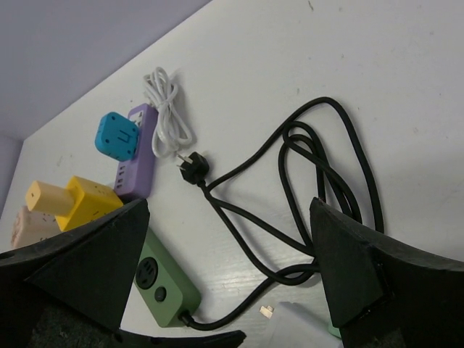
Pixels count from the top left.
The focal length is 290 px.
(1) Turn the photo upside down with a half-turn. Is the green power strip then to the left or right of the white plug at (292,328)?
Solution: right
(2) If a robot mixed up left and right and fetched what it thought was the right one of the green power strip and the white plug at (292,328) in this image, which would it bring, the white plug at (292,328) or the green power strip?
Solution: the green power strip
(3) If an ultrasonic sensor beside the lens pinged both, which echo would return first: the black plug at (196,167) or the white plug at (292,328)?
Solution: the white plug
